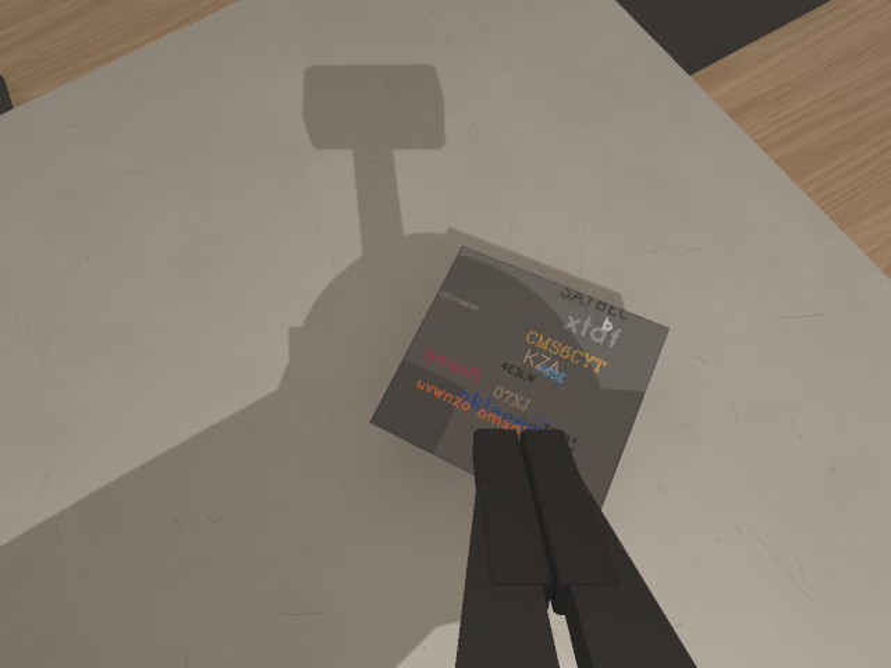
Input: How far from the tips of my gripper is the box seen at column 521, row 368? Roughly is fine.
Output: about 46 millimetres
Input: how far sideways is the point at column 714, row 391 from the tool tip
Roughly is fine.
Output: 90 millimetres to the right
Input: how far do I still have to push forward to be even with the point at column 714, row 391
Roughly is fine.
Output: about 63 millimetres
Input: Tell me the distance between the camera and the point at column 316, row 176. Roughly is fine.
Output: about 230 millimetres
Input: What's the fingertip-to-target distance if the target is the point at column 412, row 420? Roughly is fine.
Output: about 50 millimetres
